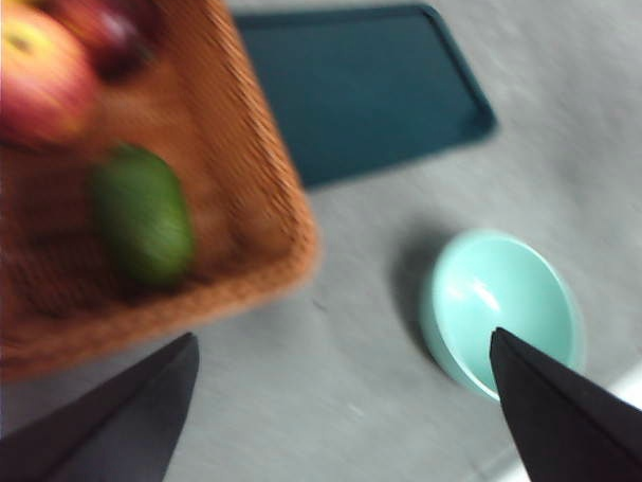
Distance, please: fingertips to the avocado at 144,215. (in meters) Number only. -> 0.184
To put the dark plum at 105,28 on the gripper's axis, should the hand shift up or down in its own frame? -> up
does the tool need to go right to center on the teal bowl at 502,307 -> Yes
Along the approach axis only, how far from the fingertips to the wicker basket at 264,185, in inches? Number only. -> 7.9
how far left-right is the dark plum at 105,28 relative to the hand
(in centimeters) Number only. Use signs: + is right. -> -14.9
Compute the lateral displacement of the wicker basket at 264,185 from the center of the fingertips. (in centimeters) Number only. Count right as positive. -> -5.5
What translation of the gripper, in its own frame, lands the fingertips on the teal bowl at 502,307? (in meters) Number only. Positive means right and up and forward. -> (0.130, -0.133, 0.250)
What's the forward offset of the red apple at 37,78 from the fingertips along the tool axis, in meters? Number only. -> 0.163
